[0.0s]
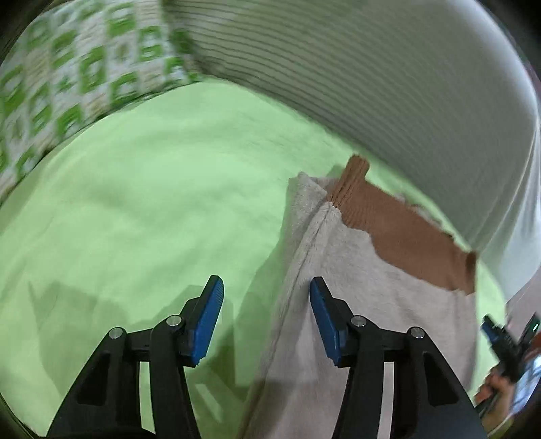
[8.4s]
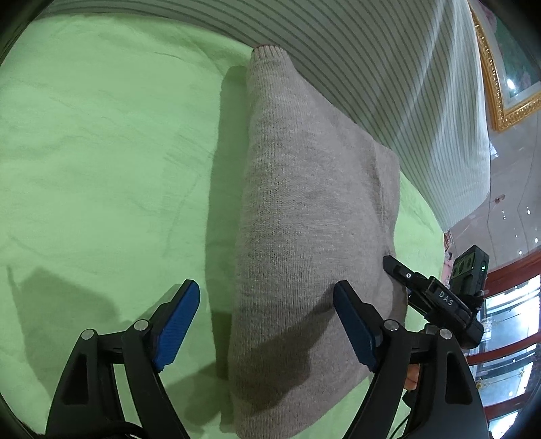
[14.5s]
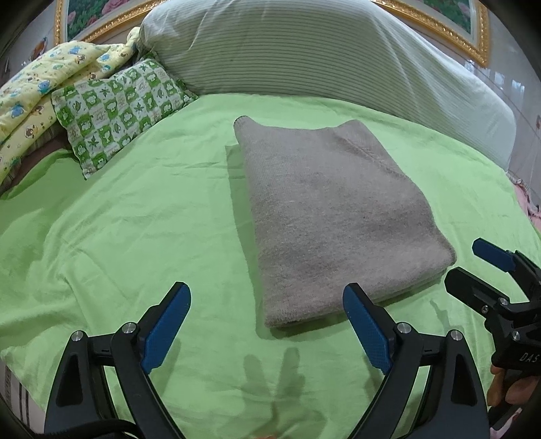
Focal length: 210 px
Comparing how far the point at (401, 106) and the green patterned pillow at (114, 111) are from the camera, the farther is the point at (401, 106).
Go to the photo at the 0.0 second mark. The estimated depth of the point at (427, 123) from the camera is 182 millimeters.
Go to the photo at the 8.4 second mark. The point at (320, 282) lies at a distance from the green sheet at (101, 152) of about 162 millimeters.
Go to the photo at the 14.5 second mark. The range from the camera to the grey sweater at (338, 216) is 183 millimeters.
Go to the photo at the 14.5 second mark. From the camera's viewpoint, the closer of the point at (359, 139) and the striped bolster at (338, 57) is the point at (359, 139).
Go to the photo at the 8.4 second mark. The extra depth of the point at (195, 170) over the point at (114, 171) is 34 millimeters.
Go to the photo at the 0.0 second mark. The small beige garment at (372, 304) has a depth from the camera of 144 millimeters.
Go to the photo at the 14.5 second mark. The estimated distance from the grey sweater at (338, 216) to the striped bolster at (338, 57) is 427 millimeters.
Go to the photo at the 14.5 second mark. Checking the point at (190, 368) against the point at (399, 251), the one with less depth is the point at (190, 368).
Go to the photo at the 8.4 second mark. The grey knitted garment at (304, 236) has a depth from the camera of 114 millimeters.
